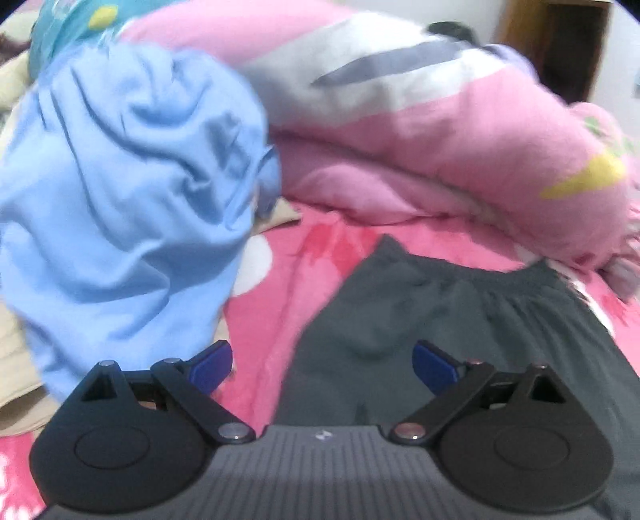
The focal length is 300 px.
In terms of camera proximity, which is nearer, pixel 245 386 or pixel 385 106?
pixel 245 386

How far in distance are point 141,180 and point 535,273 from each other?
0.444 metres

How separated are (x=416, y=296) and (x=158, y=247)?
0.646 ft

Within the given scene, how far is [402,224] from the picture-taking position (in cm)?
37.4

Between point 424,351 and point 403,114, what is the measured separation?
10.31 inches

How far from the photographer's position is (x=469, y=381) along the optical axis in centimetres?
7.8

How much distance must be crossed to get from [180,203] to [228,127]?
0.196 ft

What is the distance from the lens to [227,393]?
17.6 cm

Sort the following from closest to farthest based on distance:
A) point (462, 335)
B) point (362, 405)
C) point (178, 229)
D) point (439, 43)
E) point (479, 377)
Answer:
1. point (479, 377)
2. point (178, 229)
3. point (362, 405)
4. point (462, 335)
5. point (439, 43)

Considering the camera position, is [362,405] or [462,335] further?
[462,335]

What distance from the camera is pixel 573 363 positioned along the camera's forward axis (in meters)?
0.227

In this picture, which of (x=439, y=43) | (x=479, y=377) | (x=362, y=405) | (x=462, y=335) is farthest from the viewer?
(x=439, y=43)

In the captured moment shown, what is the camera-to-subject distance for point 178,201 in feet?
0.445

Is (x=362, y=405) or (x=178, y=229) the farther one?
(x=362, y=405)

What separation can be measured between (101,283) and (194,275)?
5.5 cm

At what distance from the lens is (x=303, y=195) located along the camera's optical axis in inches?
13.89

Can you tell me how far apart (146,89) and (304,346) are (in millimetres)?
200

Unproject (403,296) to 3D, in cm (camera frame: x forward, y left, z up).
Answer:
(23.6, -6.5, -1.8)

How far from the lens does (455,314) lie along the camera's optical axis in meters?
0.243

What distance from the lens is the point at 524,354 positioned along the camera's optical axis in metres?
0.221

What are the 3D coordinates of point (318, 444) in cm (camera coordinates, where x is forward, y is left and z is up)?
(5.8, 0.1, -3.7)

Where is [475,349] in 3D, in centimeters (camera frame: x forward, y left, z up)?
(21.8, -12.5, -6.2)

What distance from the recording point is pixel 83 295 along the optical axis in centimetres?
11.5
